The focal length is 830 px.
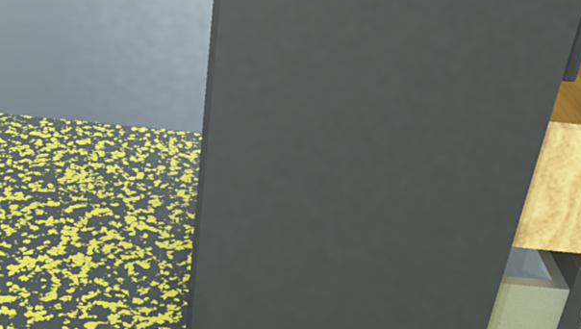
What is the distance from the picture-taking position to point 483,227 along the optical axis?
459 mm

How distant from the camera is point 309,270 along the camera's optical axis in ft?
1.541

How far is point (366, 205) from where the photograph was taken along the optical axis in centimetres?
45.0

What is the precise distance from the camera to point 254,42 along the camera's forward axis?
40.5 centimetres

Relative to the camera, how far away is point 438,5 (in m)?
0.399

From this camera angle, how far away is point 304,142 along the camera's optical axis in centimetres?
43.2

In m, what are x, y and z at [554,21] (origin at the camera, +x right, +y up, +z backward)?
(0.126, 0.068, -0.404)

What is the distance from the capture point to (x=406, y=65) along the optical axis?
0.413m

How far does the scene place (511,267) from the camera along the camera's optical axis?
0.572 meters

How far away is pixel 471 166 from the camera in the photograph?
441mm
